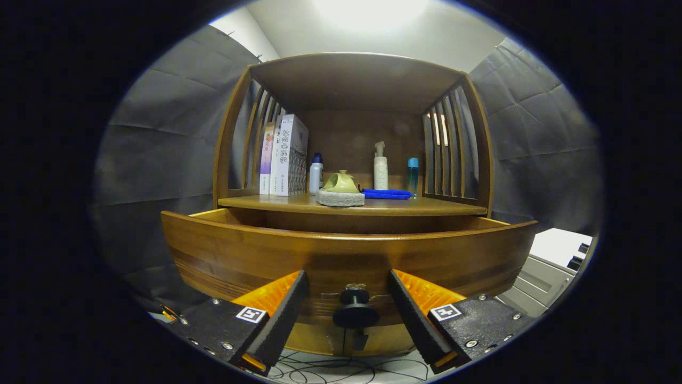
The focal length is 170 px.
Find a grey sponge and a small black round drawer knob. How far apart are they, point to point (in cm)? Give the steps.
Grey sponge: pixel (334, 199), depth ≈ 26.4 cm
Small black round drawer knob: pixel (356, 315), depth ≈ 10.5 cm
Gap in the image plane ≈ 10.5 cm
Depth gap = 26.4 - 10.5 = 15.9 cm
Total distance = √(gap in the image plane² + depth gap²) = √(10.5² + 15.9²) = 19.1 cm
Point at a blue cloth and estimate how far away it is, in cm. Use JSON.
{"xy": [391, 193], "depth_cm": 44.6}
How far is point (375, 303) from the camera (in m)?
0.145
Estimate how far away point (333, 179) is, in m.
0.310
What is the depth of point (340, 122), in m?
0.580
